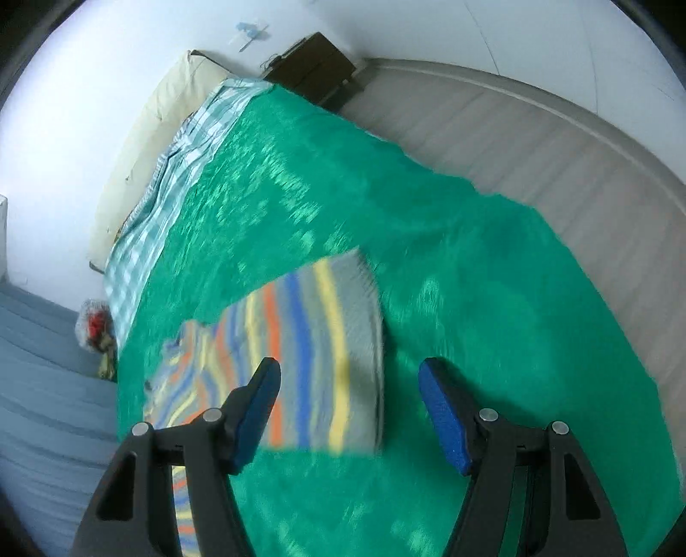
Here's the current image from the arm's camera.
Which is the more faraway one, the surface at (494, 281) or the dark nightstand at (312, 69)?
the dark nightstand at (312, 69)

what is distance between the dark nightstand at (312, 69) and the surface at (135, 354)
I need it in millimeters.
around 1634 mm

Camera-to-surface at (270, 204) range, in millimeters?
around 284 mm

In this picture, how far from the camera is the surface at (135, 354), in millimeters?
around 780 mm

